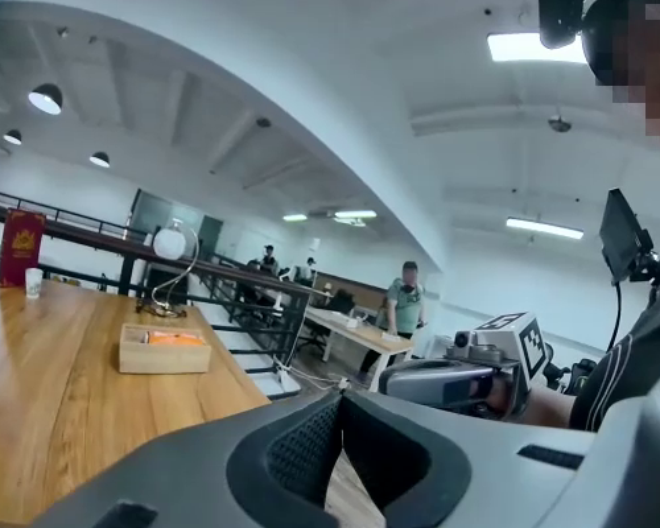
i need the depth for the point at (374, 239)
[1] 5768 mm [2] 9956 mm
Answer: 1
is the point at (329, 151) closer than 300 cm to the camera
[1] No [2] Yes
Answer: 2
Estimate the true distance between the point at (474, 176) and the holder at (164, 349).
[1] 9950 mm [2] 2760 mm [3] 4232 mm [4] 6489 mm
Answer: 3
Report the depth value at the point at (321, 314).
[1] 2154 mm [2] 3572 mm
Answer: 1
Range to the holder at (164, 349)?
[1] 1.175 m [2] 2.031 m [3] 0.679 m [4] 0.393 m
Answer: 4
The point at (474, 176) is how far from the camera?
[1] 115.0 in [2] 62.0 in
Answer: 1
